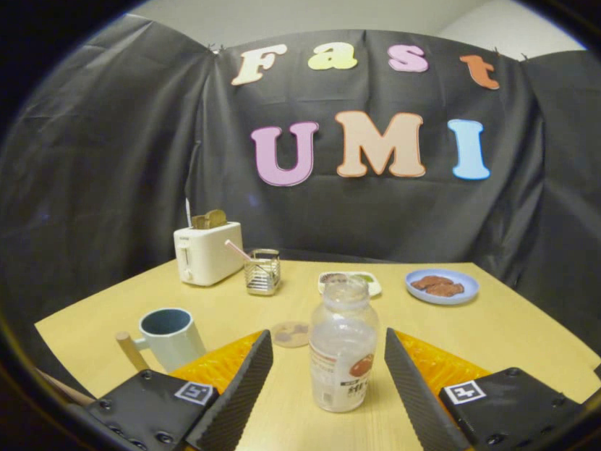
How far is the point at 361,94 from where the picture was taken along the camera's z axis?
0.821 meters

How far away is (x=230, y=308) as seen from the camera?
1.518ft

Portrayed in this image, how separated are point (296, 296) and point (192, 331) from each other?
30.3cm

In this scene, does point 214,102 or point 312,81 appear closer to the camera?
point 312,81

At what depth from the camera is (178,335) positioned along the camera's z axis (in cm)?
20.7

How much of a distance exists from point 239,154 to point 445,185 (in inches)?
34.50

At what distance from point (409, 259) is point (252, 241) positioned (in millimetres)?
662

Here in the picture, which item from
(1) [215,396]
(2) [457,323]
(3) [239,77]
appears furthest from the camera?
(3) [239,77]

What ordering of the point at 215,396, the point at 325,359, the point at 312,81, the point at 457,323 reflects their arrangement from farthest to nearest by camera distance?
the point at 312,81
the point at 457,323
the point at 325,359
the point at 215,396

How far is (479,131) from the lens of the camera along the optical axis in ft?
2.169

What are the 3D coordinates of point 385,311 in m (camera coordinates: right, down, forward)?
(0.160, 0.191, 0.409)

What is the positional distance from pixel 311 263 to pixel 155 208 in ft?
2.420

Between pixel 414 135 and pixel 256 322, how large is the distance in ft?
2.832

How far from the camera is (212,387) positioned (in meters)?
0.067

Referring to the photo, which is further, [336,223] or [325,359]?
[336,223]

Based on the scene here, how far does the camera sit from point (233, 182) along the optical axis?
1038 millimetres

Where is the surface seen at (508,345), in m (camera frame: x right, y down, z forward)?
(0.324, 0.218, 0.218)

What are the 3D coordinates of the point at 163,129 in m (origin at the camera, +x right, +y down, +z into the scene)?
(-0.665, -0.522, 0.891)

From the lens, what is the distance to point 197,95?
1.020 metres

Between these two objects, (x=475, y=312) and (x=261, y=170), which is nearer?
(x=475, y=312)

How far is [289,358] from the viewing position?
0.292 meters

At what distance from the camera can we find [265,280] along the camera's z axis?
0.520 meters

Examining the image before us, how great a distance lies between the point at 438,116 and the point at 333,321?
3.138 feet
